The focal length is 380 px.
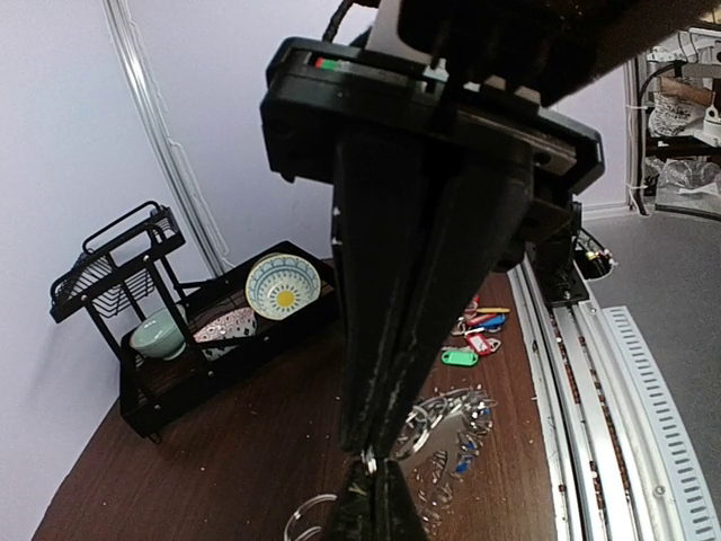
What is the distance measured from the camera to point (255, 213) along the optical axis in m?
0.861

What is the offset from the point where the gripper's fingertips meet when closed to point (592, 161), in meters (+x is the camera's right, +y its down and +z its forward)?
(0.064, -0.088, 0.002)

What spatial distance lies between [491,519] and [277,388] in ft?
1.109

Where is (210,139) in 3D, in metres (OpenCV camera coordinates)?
(-0.367, -0.324, 0.769)

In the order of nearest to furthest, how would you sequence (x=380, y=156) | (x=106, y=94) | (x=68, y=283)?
(x=380, y=156)
(x=68, y=283)
(x=106, y=94)

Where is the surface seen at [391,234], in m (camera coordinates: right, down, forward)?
(0.004, -0.010, 0.083)

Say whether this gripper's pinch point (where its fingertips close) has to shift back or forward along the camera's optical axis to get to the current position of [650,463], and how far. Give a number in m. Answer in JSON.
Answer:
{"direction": "forward", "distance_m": 0.180}

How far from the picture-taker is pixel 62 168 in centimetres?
51.9

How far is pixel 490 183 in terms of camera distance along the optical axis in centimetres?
8.2

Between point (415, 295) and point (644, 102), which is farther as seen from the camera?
point (644, 102)

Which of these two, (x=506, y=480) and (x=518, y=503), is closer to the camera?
(x=518, y=503)

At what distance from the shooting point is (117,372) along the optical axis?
1.979ft

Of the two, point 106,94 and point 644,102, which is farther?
point 106,94

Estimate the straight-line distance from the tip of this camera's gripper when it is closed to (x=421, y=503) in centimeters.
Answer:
29.0

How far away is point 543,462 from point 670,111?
4.973 feet

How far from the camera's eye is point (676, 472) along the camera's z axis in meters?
0.253

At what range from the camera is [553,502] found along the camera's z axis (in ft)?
0.937

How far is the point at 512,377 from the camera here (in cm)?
42.8

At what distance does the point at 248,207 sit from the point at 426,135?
33.11 inches

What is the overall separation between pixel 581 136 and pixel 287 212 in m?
0.802

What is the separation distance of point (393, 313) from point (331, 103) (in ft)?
0.169

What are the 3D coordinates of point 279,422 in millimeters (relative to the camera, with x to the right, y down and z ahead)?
(-119, 183, 462)

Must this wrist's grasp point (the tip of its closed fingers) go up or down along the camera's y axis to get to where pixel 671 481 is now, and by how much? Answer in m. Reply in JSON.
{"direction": "down", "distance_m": 0.138}

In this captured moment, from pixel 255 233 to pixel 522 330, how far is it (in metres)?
0.663

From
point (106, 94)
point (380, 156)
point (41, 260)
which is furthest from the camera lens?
point (106, 94)

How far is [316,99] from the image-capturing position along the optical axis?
0.083m

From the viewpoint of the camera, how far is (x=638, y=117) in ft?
1.861
